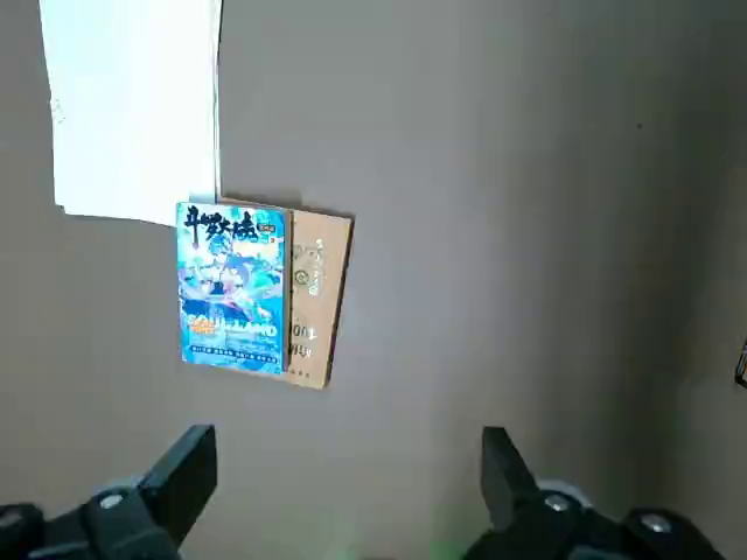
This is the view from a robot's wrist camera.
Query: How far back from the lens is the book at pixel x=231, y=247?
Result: The book at pixel x=231, y=247 sits 55.4 centimetres from the camera.
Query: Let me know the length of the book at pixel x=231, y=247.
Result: The maximum extent of the book at pixel x=231, y=247 is roughly 21.0 centimetres.
